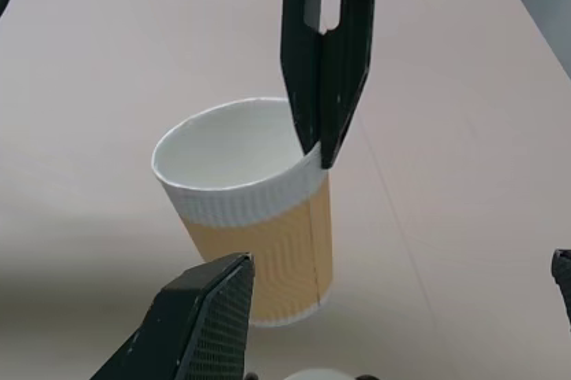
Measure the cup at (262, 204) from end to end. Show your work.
True size ≈ 10.7 cm
Edges: (209, 109), (319, 306)
Size in the image = √((319 − 209)² + (306 − 109)²) = 226 px
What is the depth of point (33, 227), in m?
0.39
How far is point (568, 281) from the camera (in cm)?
10.0
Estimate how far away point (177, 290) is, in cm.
7.9
